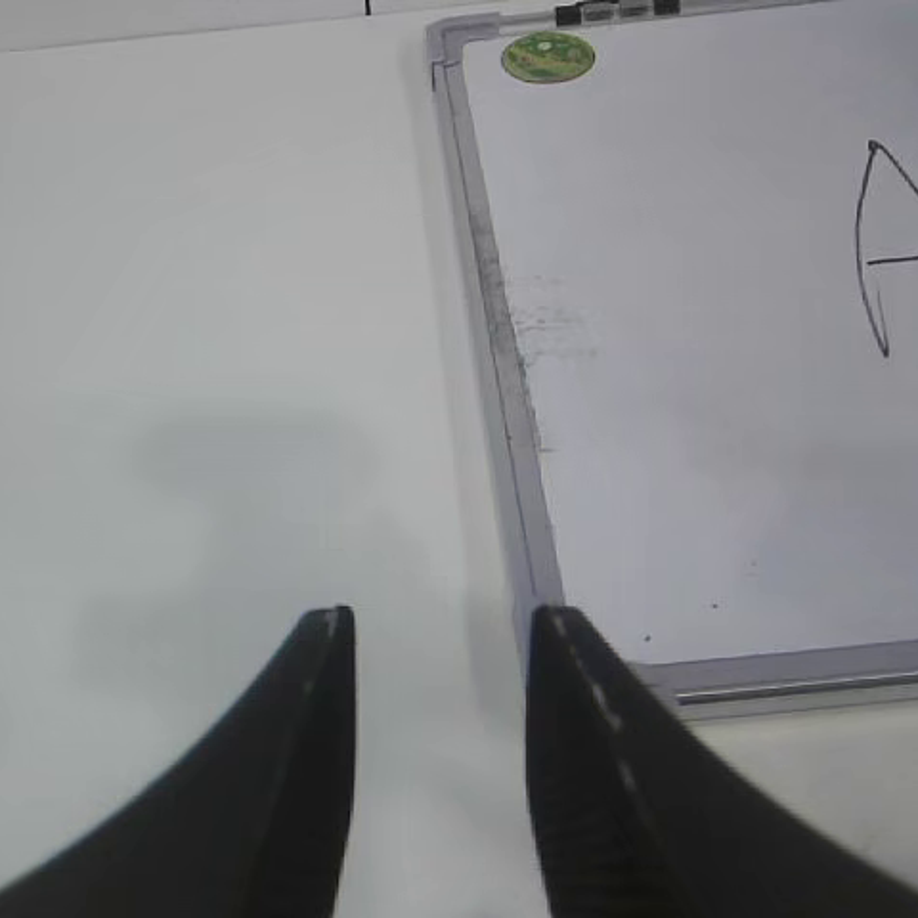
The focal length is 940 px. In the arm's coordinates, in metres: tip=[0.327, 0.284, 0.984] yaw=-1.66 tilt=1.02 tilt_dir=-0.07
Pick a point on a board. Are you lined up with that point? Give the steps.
Board: pixel (729, 480)
Going straight down, the gripper lands: below the image
Offset right in the image ≈ 0.109 m
Offset up in the image ≈ 0.160 m
Image right, in the arm's axes = (cos(yaw), sin(yaw)) = (cos(-1.66), sin(-1.66)) = (-0.089, -0.996)
Image up, in the arm's axes = (-sin(yaw), cos(yaw)) = (0.996, -0.089)
Move = offset right · image right + offset up · image up = 0.109 · (-0.089, -0.996) + 0.160 · (0.996, -0.089) = (0.150, -0.123) m
New position = tip + move = (0.327, 0.284) + (0.150, -0.123) = (0.477, 0.161) m
Length of the move = √(0.150² + (-0.123)²) = 0.194 m
Lined up (within 0.02 m)? 0.194 ≥ 0.02, so no
